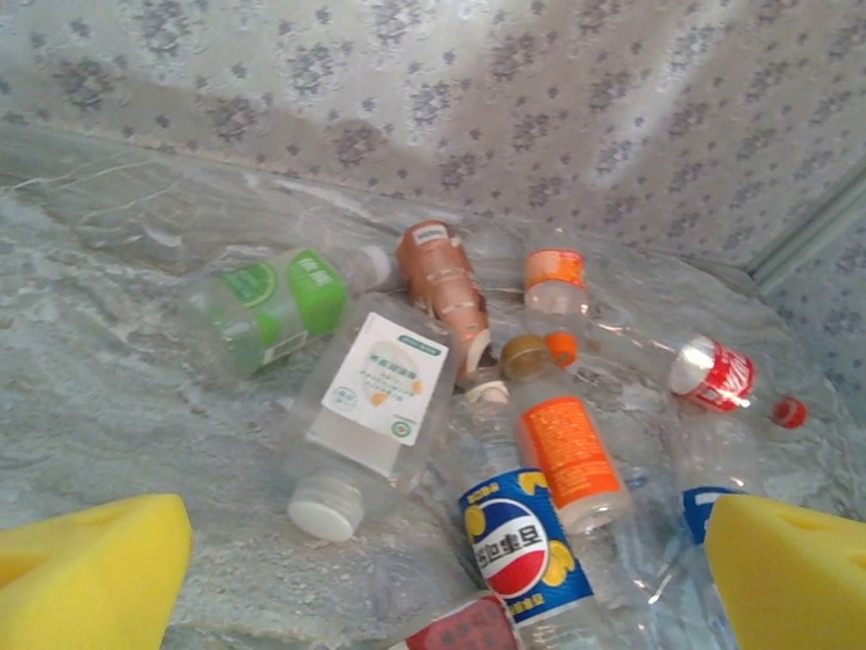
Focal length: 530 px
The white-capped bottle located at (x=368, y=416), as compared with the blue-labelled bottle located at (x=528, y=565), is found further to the left in the image.
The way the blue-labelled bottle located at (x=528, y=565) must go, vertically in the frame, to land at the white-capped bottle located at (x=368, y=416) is up.
